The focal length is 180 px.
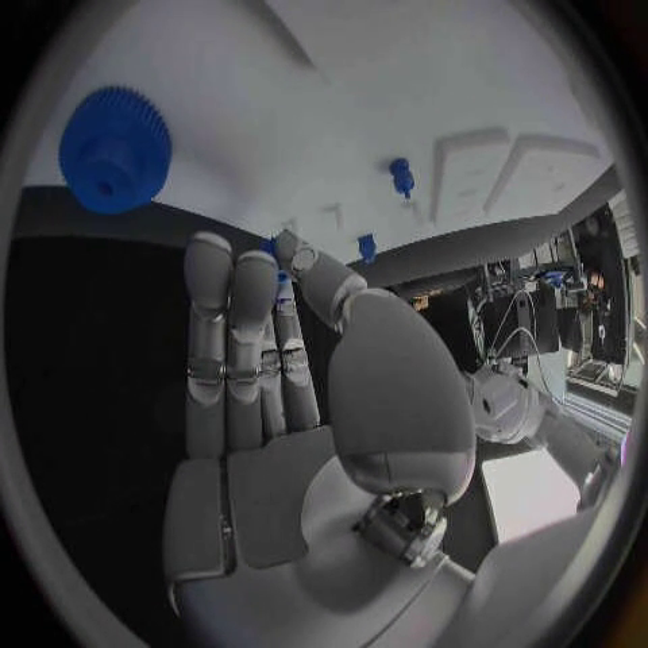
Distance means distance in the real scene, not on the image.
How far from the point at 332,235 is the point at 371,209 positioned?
5.3cm

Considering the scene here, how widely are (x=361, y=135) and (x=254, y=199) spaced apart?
0.258ft

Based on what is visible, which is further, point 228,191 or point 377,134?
point 228,191

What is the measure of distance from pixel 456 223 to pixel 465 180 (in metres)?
0.10

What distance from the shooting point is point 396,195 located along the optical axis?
13.1 cm

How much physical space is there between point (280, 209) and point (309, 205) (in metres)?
0.02

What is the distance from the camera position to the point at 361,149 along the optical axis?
0.09 meters

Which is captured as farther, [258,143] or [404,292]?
[404,292]

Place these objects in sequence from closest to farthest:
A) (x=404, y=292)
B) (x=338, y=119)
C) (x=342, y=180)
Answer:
(x=338, y=119), (x=342, y=180), (x=404, y=292)

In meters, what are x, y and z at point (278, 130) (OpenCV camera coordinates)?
(-0.020, -0.076, 0.069)

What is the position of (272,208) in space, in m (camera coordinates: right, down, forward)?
(-0.036, -0.072, 0.129)

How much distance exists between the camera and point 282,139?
0.246 feet

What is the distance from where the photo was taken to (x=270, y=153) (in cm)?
8.1

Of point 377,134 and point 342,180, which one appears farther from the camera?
point 342,180

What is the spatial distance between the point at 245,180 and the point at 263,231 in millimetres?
62

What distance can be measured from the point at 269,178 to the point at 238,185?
21 millimetres

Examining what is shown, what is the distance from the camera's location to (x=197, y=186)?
0.283 ft

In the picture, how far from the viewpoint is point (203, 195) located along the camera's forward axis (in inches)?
3.71

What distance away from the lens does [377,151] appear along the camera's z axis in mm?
89

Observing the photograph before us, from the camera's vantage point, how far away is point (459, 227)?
18.7cm

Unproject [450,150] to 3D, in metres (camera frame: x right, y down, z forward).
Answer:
(0.081, -0.086, 0.076)

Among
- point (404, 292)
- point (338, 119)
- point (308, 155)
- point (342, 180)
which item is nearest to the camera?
point (338, 119)

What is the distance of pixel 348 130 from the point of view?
7.4 cm
